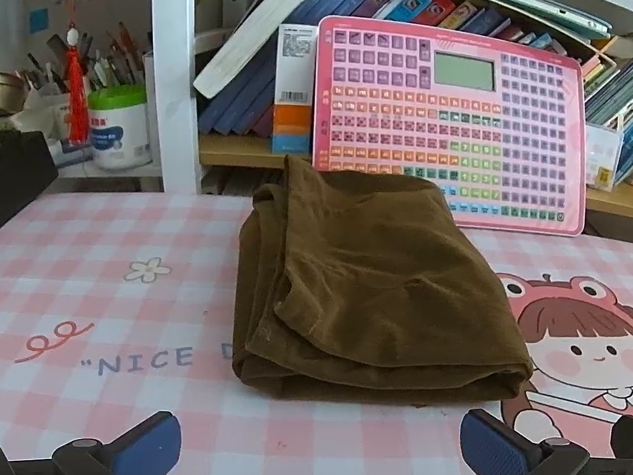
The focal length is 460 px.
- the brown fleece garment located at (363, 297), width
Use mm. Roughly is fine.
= 166
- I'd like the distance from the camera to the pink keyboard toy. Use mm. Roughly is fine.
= 435
